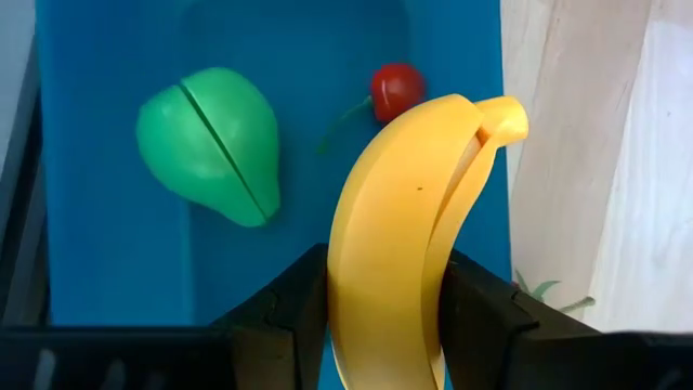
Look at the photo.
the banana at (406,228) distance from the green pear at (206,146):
71 mm
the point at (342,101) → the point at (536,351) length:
130 mm
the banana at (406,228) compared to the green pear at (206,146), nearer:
the banana
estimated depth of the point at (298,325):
63 mm
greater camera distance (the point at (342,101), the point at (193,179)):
the point at (342,101)
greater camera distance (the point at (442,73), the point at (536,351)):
the point at (442,73)
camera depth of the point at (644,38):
170 mm
